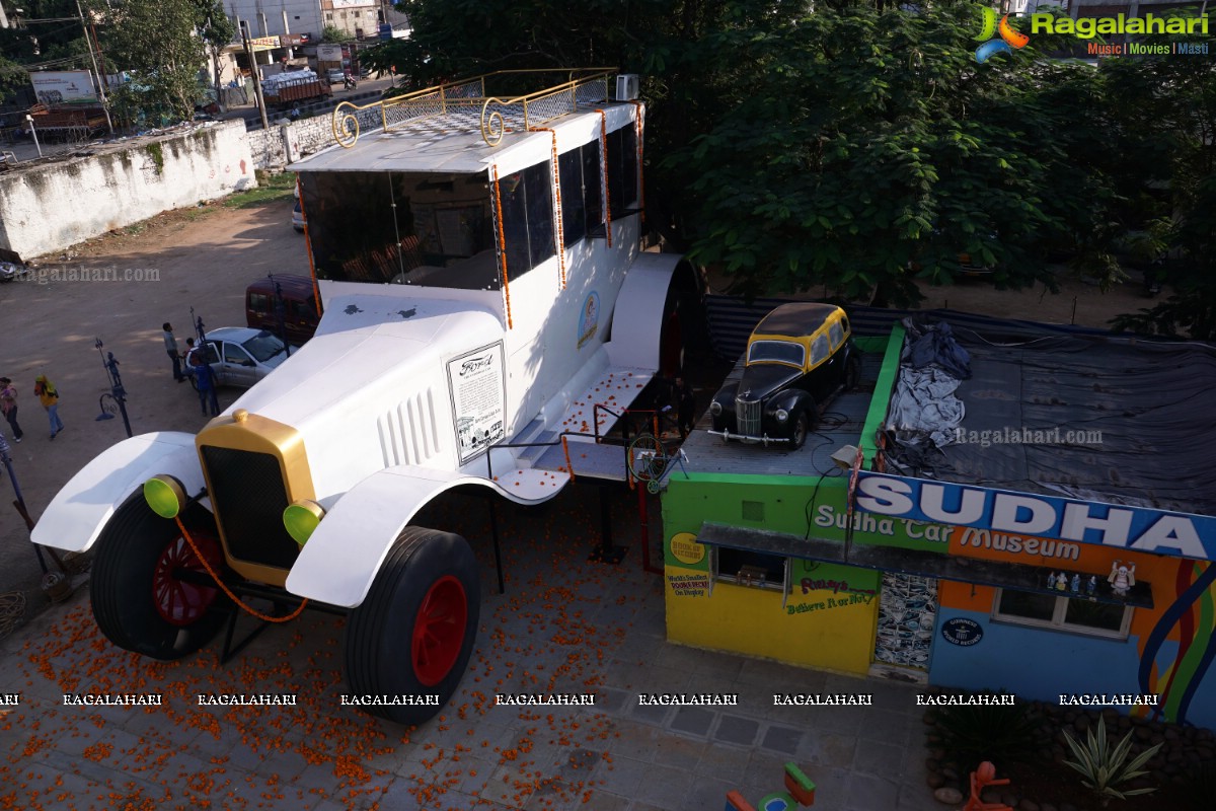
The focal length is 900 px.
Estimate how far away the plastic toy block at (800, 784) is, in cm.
700.4
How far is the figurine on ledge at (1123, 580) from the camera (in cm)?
753.1
